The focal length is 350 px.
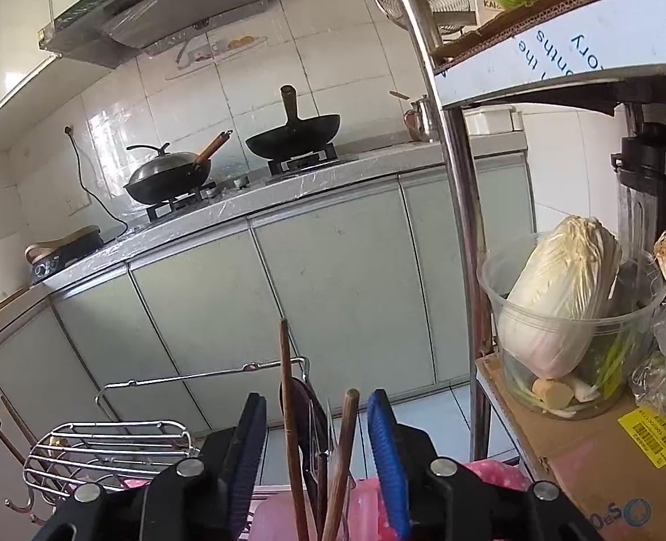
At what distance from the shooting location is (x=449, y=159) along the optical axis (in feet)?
1.315

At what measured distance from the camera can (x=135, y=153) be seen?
1302 millimetres

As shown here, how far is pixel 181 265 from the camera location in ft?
2.968

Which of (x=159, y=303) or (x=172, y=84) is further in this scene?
(x=172, y=84)

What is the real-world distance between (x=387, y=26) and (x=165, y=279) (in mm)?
1269

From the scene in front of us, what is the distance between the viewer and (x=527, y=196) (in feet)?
2.835

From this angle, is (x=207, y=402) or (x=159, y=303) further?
(x=207, y=402)

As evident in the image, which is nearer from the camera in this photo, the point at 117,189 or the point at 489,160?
the point at 489,160

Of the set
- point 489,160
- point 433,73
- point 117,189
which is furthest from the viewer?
point 117,189

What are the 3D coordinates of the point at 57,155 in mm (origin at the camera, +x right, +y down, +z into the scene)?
(-1312, -613, 1259)

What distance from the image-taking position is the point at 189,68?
1204 mm

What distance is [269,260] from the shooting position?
912 millimetres

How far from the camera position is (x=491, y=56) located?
0.224 m

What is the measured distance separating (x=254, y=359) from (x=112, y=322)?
480mm

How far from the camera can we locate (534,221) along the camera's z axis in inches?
34.95

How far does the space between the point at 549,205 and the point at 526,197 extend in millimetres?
87

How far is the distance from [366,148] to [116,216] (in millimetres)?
1129

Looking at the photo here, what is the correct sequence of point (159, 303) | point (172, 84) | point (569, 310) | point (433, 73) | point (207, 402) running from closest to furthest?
point (569, 310) → point (433, 73) → point (159, 303) → point (207, 402) → point (172, 84)

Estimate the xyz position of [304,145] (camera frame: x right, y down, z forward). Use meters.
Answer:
(-0.083, -0.383, 1.026)

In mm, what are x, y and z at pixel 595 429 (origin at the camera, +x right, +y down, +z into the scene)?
(294, 162, 278)

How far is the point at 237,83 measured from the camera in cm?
124.4

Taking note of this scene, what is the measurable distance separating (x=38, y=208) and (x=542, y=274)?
2.024m

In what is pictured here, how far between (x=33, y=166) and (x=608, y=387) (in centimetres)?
217.4
